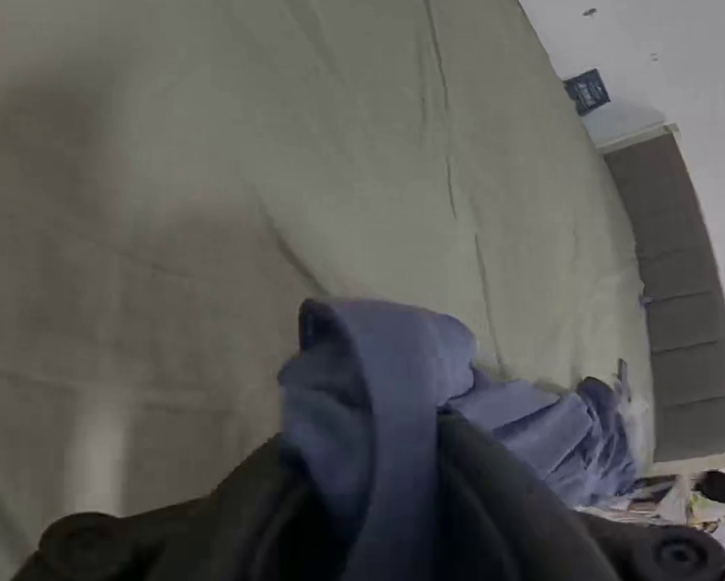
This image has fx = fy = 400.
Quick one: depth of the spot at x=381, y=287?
0.226 metres

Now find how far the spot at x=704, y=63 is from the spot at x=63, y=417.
1.659 metres

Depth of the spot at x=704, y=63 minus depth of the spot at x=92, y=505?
0.751 metres

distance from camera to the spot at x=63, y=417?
0.107 metres

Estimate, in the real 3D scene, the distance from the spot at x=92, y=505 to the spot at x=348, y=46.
0.280 metres

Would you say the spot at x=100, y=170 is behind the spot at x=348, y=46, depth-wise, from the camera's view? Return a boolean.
false

